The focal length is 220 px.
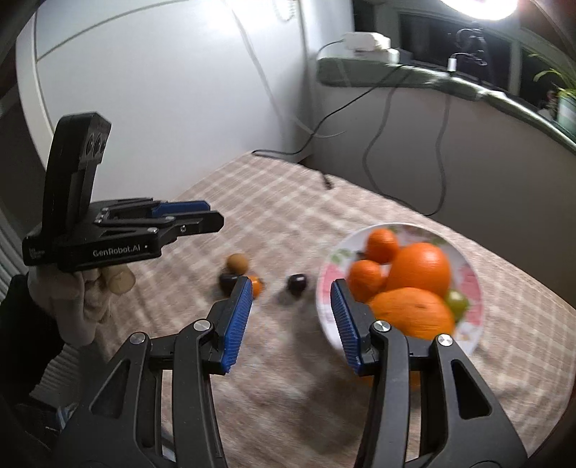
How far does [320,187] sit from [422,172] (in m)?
0.32

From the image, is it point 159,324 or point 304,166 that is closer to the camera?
point 159,324

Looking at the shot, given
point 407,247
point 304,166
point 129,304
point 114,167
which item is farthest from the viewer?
point 304,166

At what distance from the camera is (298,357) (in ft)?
0.59

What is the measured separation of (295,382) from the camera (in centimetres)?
16.0

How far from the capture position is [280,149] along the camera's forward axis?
60.2cm

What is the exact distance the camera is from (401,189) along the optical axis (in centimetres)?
55.8

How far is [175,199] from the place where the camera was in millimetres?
395

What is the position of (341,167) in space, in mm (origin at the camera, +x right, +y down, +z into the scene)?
(162, -187, 662)

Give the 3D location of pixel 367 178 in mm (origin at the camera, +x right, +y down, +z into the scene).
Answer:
(231, -147, 619)

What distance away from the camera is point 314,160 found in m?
0.72

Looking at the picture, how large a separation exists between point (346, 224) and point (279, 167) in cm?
19.4

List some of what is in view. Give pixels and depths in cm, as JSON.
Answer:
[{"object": "brown fruit", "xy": [236, 262], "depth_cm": 24.9}, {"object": "dark fruit", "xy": [228, 280], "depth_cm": 23.4}, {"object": "green fruit", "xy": [457, 302], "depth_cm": 15.6}, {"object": "white flowered plate", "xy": [325, 273], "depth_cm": 20.8}]

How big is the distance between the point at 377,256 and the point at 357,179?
19.30 inches

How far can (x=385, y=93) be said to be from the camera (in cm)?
42.0

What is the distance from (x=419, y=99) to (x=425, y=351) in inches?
20.25

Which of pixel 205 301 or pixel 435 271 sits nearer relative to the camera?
pixel 435 271

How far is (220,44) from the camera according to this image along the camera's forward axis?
323mm
